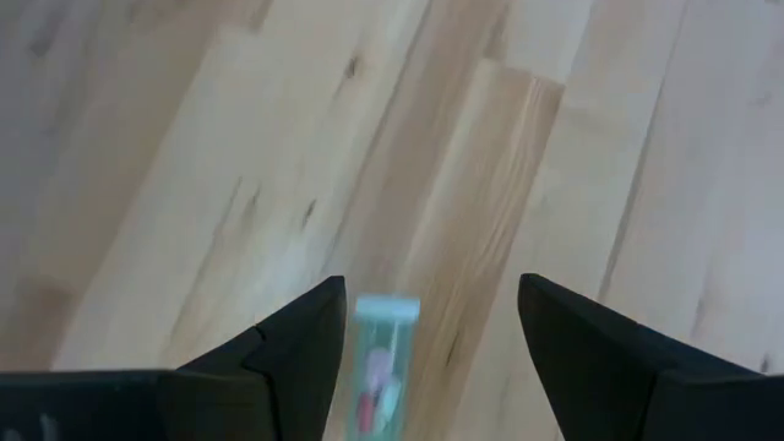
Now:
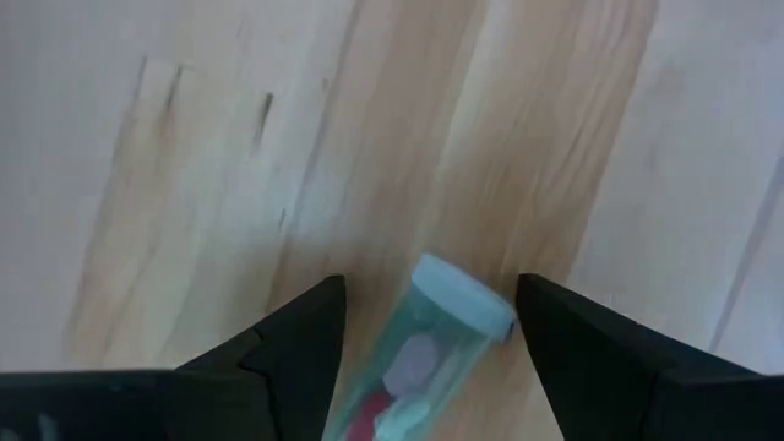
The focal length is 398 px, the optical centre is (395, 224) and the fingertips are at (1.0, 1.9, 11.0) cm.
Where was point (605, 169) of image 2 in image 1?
[510, 253]
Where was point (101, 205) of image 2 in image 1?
[201, 262]
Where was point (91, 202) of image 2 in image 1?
[195, 261]
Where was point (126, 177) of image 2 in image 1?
[220, 246]
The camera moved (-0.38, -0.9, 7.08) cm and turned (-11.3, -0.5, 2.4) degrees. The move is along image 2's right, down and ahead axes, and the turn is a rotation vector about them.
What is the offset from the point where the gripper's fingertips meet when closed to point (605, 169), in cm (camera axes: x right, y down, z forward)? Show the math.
Same point in image 1: (510, 253)
Lens distortion: small
Corrected for the turn = (510, 253) rotated by (11.3, 0.5, -2.4) degrees = (514, 169)
Disparity in x = 514 - 605 = -91 px
Pixels from centre = 514 - 395 = 119 px
Depth = (focal length * move right - pixels from centre * move ahead) / disparity = (398 * (-0.38) - 119 * 7.08) / (-91) = (-151.24 - 842.52) / (-91) = -993.76 / (-91) = 10.9 cm
Right of the camera = (x - centre x) * depth / focal length = (605 - 395) * 10.9 / 398 = 5.8 cm
Down from the camera = (y - centre y) * depth / focal length = (169 - 224) * 10.9 / 398 = -1.5 cm
Offset = (right, down, depth) - fingertips = (5.8, -1.5, 10.9) - (1.0, 1.9, 11.0) = (4.8, -3.4, -0.1) cm
Is that point where the fingertips would close? no
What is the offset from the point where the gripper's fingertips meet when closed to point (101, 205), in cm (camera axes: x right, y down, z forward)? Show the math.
Same point in image 1: (201, 262)
Lens distortion: small
Corrected for the turn = (201, 262) rotated by (11.3, 0.5, -2.4) degrees = (206, 191)
Disparity in x = 206 - 101 = 105 px
Pixels from centre = 206 - 395 = -189 px
Depth = (focal length * move right - pixels from centre * move ahead) / disparity = (398 * (-0.38) - (-189) * 7.08) / 105 = (-151.24 - (-1338.12)) / 105 = 1186.88 / 105 = 11.3 cm
Right of the camera ≈ -8.5 cm
Down from the camera ≈ -0.6 cm
Offset = (right, down, depth) - fingertips = (-8.5, -0.6, 11.3) - (1.0, 1.9, 11.0) = (-9.5, -2.5, 0.3) cm
Is that point where the fingertips would close? no
